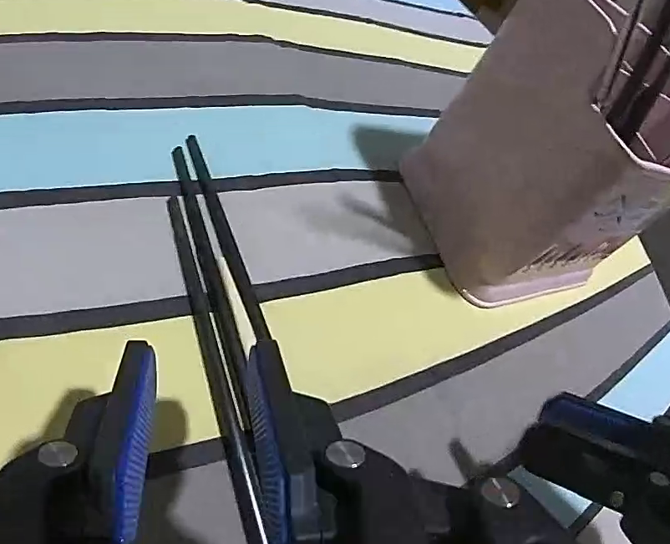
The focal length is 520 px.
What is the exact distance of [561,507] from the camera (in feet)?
0.71

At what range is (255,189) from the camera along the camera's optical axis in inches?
8.72

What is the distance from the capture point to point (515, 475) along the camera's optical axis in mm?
212

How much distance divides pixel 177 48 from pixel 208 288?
0.15 meters

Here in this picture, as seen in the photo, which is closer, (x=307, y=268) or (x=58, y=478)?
(x=58, y=478)

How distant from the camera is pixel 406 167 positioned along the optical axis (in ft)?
0.91

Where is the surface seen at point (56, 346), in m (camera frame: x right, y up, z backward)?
(-0.088, -0.026, -0.147)

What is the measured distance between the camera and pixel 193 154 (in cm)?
21.4

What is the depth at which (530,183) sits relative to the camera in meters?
0.21

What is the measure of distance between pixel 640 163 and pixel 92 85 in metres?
0.24

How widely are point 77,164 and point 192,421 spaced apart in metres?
0.11

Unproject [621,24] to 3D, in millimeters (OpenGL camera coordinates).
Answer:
(181, 135, -245)

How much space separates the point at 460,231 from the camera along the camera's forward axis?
0.25 metres

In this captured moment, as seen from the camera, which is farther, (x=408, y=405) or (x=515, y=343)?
(x=515, y=343)

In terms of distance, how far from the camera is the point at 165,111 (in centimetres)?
22.1

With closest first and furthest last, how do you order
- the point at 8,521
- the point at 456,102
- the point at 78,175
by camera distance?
1. the point at 8,521
2. the point at 78,175
3. the point at 456,102

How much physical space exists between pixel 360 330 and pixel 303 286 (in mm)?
30
